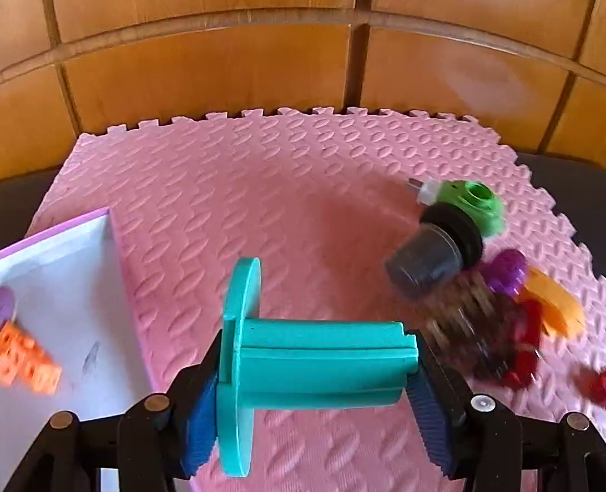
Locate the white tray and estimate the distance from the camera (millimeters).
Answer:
[60,269], 226 millimeters

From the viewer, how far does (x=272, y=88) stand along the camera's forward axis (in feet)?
1.29

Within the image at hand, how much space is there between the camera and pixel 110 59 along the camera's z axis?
32.0cm

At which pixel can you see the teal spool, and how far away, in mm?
(304, 366), 96 mm

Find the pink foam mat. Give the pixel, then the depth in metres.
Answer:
[265, 202], 0.294 metres

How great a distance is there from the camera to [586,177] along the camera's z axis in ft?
1.35

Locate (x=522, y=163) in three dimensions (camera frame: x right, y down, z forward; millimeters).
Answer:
(312, -119, 406)

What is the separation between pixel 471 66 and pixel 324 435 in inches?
18.54

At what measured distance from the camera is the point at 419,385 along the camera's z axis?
92mm

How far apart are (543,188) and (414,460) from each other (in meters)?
0.37

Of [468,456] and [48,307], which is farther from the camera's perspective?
[48,307]

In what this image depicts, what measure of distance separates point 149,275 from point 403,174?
0.26 meters

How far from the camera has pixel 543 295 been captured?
209 millimetres

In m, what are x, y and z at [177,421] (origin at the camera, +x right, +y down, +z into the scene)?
(-0.030, 0.041, 0.069)

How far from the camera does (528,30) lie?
33.5 centimetres

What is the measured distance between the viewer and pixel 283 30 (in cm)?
33.6

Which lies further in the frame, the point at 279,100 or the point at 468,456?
the point at 279,100

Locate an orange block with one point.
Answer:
[21, 358]

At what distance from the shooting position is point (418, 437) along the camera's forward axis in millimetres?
169

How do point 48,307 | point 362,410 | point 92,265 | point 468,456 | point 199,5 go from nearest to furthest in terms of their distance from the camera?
point 468,456
point 362,410
point 48,307
point 92,265
point 199,5
